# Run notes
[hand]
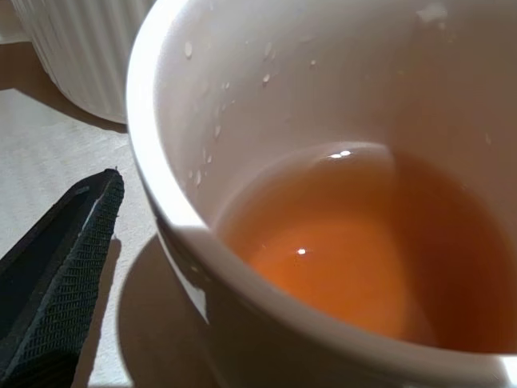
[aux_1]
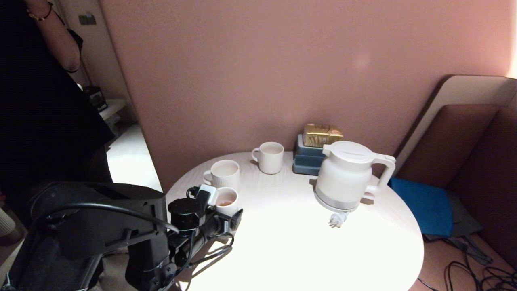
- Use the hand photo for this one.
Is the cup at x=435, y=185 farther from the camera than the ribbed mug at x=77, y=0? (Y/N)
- N
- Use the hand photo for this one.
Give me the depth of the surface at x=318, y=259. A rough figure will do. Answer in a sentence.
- The picture puts the surface at x=318, y=259 at a depth of 5 in.
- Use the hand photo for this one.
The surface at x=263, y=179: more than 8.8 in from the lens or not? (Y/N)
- N
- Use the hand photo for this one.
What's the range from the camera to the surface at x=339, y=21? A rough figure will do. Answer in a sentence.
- The z-distance from the camera to the surface at x=339, y=21 is 4 in.
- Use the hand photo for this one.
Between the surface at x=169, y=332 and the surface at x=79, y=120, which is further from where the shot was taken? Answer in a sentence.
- From the camera's viewpoint, the farther of the surface at x=79, y=120 and the surface at x=169, y=332 is the surface at x=79, y=120.
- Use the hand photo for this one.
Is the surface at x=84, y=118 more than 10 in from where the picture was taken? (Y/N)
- N
